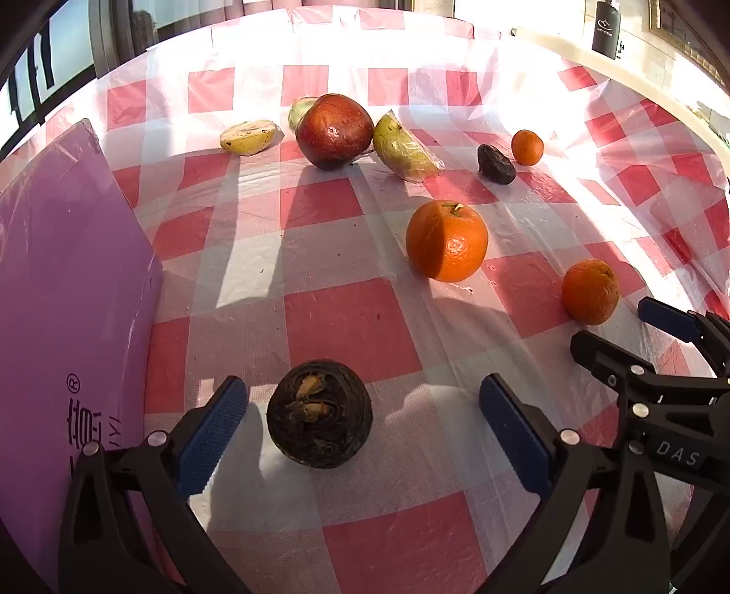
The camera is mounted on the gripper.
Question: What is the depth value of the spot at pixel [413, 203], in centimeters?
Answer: 19.3

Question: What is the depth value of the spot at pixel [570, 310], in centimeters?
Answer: 13.0

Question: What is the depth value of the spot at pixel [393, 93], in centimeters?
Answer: 29.0

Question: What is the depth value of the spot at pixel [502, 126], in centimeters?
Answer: 31.5

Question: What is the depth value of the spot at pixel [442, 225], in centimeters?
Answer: 12.4

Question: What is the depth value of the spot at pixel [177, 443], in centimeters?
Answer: 6.0

